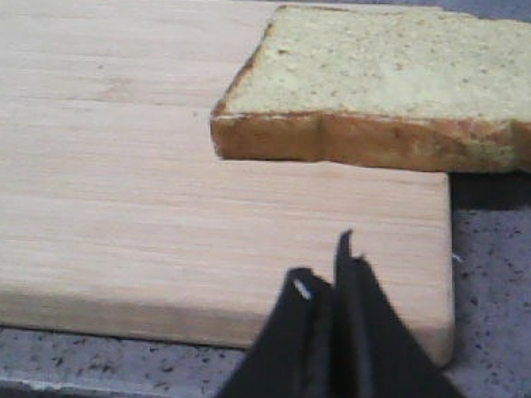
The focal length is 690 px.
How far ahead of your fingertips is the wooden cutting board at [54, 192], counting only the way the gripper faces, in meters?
approximately 0.115 meters
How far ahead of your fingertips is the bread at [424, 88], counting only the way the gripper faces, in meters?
approximately 0.155 meters
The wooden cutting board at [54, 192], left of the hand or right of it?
left
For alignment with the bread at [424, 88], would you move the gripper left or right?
right
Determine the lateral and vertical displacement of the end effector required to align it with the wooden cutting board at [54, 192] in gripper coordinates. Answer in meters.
left 0.093 meters / down 0.033 meters
